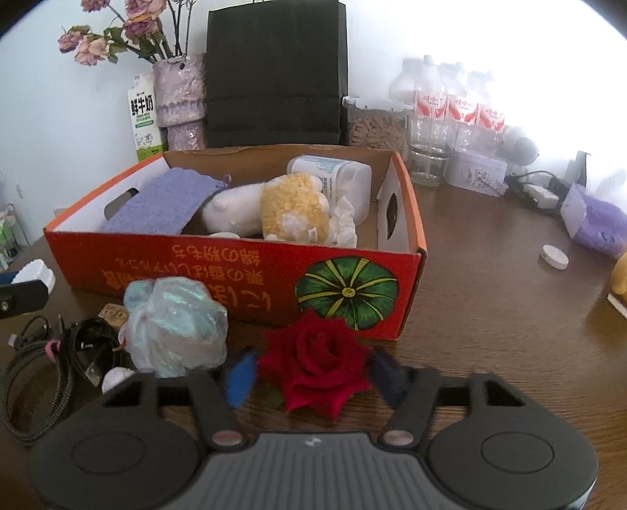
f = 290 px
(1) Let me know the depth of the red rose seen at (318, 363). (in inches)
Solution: 5.3 in
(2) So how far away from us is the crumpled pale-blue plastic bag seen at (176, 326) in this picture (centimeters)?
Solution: 13.7 cm
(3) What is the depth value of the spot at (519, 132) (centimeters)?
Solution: 39.8 cm
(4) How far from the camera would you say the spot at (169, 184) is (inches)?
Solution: 11.7 in
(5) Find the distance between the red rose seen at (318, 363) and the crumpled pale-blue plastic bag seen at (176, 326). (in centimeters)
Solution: 7.4 cm
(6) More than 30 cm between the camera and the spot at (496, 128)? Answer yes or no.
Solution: yes
